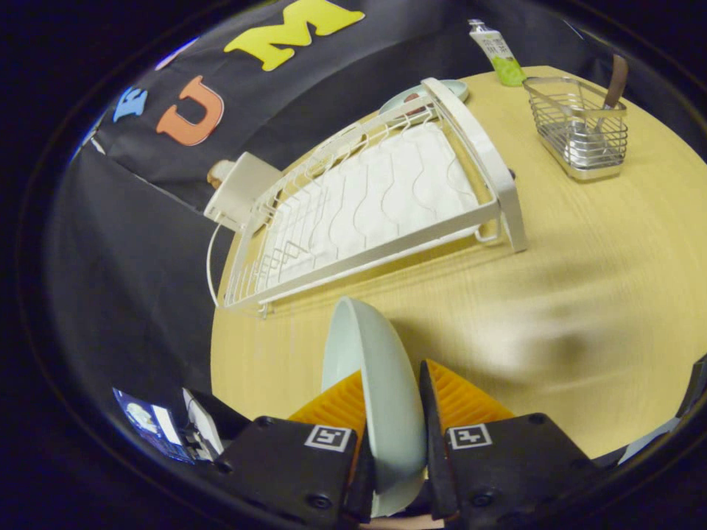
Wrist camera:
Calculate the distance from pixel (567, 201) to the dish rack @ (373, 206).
22.7 centimetres

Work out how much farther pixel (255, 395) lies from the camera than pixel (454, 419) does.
24.7 centimetres

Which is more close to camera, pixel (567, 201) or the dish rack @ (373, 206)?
Pixel (567, 201)

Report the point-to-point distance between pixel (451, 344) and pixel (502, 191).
13.5 centimetres

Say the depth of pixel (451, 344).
16.6 centimetres

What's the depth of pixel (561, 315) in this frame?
11.7 centimetres

